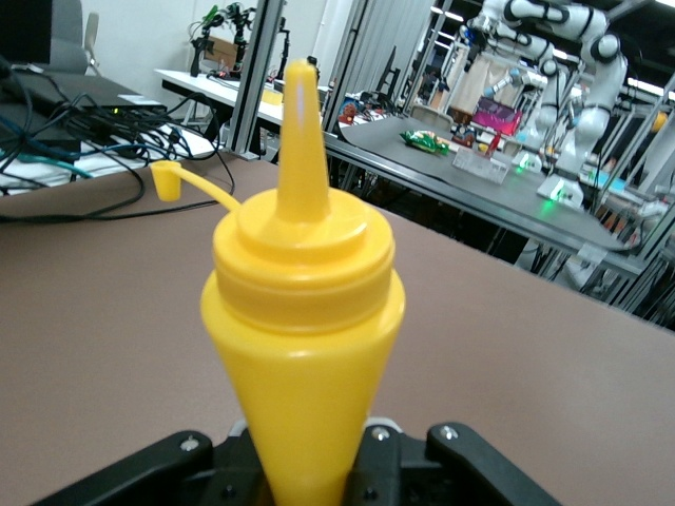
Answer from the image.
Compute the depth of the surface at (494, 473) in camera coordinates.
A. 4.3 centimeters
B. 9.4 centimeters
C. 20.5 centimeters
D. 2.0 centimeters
B
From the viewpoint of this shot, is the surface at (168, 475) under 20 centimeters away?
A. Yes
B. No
A
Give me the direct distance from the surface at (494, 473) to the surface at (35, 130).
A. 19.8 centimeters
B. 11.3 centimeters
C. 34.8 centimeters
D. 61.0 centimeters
D
